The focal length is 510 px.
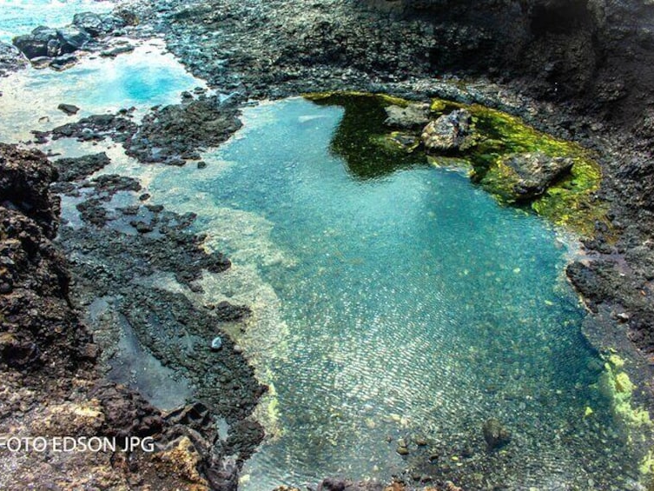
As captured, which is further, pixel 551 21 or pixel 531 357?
pixel 551 21

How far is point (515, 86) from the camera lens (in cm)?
3121

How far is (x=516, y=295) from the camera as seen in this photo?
19.2m

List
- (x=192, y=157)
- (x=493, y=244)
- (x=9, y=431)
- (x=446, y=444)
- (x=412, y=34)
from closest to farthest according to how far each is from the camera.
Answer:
(x=9, y=431)
(x=446, y=444)
(x=493, y=244)
(x=192, y=157)
(x=412, y=34)

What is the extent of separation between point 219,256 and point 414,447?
10667 millimetres

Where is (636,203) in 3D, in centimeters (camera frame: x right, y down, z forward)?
(1390, -187, 2259)

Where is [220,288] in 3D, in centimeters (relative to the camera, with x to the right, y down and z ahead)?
(-405, 162, 1946)

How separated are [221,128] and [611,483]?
24248 millimetres

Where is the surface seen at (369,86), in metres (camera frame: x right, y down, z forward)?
(2.77, -10.32, 33.01)

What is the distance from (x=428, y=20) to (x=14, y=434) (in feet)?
108

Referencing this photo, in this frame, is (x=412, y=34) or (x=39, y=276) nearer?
(x=39, y=276)

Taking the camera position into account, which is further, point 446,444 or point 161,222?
point 161,222

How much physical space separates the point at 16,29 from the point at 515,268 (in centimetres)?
4140

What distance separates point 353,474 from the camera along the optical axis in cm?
1377

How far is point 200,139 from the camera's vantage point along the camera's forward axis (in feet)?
92.0

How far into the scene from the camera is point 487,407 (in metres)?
15.5

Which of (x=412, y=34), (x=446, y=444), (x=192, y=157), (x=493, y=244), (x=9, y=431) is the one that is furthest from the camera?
(x=412, y=34)

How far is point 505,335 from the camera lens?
1775 cm

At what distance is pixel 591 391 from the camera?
16.0m

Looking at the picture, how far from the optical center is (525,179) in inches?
965

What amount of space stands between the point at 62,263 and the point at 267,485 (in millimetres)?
11606

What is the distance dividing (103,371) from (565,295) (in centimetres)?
1645

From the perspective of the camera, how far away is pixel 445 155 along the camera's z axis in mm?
27187
